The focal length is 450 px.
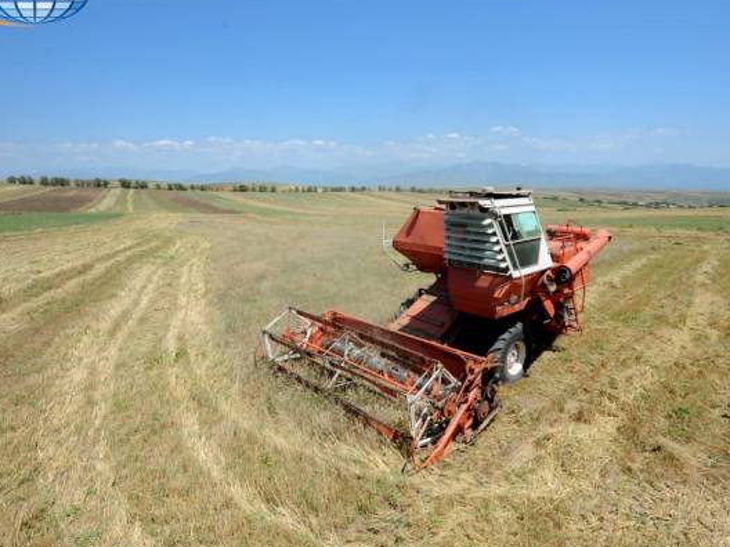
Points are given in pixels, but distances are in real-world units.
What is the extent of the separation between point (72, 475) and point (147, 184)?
252 ft

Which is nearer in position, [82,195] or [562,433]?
[562,433]

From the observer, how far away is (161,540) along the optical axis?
151 inches

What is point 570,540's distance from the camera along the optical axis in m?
3.63

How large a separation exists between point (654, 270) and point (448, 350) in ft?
38.9

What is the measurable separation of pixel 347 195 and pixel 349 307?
65.9 meters

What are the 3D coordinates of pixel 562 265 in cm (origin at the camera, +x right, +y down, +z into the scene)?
(316, -12, 691)

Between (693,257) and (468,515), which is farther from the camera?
(693,257)

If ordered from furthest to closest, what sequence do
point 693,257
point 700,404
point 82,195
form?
1. point 82,195
2. point 693,257
3. point 700,404

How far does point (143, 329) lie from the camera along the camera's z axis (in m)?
9.37

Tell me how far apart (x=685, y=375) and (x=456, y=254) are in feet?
13.0

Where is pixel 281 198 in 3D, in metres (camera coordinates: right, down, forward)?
(-11.30, -10.34, 62.11)

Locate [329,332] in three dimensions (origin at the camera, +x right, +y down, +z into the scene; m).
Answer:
(-0.53, 0.91, 7.02)

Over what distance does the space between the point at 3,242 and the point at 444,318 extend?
21.8 metres

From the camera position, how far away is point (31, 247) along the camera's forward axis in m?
19.3

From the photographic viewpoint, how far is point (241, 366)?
7.05 metres

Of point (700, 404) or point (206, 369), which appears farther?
point (206, 369)

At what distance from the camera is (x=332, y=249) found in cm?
1917

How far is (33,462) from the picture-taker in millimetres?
5011

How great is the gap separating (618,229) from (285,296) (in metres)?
23.7

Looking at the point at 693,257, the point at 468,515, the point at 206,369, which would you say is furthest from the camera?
the point at 693,257

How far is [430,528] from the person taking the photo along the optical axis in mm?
3824

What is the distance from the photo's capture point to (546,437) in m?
5.08
